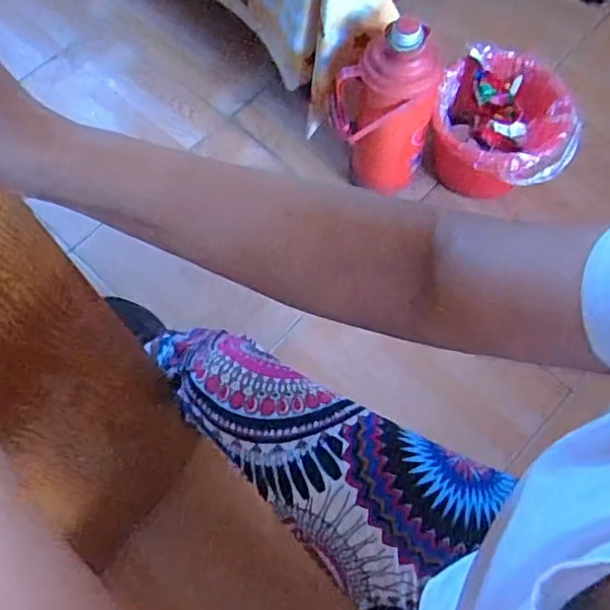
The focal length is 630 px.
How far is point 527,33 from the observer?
1.325 metres

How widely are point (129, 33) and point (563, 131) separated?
2.841ft

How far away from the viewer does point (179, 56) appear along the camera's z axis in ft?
4.100

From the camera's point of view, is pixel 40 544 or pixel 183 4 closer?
pixel 40 544

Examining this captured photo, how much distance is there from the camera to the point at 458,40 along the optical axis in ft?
4.238

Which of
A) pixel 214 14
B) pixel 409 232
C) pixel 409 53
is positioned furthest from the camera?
pixel 214 14

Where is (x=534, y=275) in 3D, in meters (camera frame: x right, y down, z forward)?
(0.128, -0.017, 0.359)

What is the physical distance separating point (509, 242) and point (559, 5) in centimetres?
117.3

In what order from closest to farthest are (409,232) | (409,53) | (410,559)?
(409,232)
(410,559)
(409,53)

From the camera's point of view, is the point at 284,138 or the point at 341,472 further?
the point at 284,138

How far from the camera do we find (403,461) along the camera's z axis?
58.1 cm

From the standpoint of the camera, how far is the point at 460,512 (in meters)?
0.569

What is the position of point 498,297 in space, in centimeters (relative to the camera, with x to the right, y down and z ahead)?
(11.1, -0.5, 36.9)

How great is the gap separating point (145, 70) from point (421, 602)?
113.0cm

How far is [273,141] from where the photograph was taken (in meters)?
1.205

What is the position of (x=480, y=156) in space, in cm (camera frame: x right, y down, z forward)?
(26.9, -22.8, 97.5)

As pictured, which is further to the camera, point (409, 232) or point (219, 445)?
point (219, 445)

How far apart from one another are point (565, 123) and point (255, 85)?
21.93 inches

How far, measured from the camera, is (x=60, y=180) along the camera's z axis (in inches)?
11.78

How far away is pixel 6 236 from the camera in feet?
1.224

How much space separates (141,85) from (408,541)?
99.5 cm

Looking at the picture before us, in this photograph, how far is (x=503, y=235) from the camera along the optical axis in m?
0.367

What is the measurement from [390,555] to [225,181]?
0.381 meters
